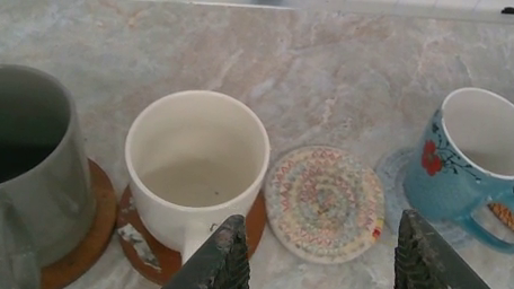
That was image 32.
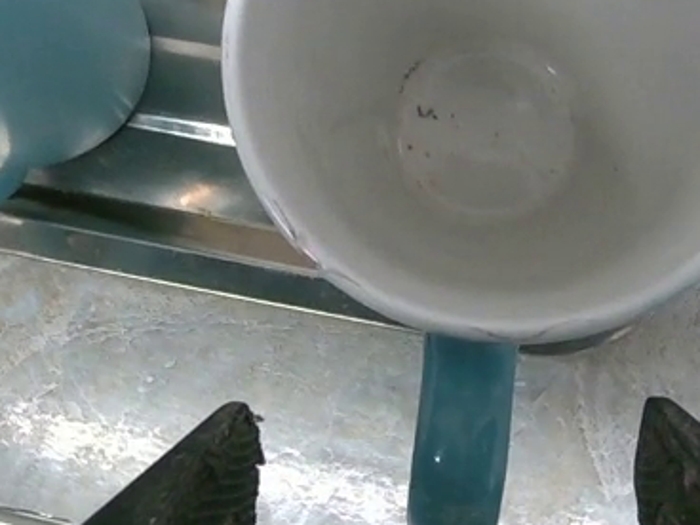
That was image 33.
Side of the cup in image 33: right.
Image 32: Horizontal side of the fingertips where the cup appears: right
